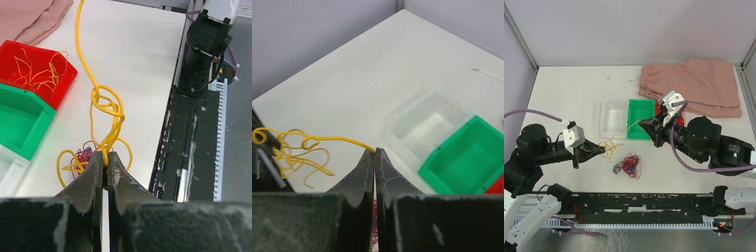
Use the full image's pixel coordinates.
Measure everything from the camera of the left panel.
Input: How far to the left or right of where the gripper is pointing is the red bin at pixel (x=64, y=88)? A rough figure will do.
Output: 98mm left
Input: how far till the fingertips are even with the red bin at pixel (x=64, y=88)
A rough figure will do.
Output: about 315mm
